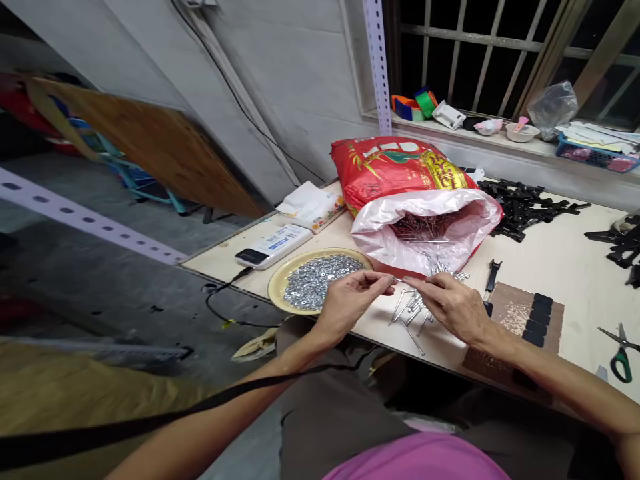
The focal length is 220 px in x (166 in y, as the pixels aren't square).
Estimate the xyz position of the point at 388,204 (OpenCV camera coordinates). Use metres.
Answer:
(0.111, -0.086, 0.392)

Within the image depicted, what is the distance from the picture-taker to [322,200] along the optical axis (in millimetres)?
612

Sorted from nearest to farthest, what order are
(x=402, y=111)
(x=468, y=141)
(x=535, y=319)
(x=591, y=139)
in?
(x=535, y=319)
(x=591, y=139)
(x=468, y=141)
(x=402, y=111)

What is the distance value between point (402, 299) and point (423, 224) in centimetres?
25.5

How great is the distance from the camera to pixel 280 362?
0.950 ft

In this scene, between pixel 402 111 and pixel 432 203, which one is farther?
pixel 402 111

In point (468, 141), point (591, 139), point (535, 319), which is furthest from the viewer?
point (468, 141)

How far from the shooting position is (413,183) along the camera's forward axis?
468 millimetres

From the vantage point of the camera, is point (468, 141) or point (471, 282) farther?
point (468, 141)

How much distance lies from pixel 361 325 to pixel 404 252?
200mm

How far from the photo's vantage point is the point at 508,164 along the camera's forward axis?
0.568 meters

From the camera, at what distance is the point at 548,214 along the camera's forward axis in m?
0.436

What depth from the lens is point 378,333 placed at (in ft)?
1.265

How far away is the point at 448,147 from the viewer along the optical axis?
0.715 m

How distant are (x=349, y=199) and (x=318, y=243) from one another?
0.608ft

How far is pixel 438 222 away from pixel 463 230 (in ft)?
0.326

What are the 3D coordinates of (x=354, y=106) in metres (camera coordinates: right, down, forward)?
(0.114, -0.666, 0.868)

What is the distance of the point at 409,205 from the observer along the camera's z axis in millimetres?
389

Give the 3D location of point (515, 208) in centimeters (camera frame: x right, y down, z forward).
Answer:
(51.4, -12.8, 45.7)

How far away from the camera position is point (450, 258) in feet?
1.385

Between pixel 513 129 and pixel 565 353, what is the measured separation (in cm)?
85.7

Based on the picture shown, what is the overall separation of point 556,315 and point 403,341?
12.01 inches

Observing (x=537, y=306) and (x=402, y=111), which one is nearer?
(x=537, y=306)
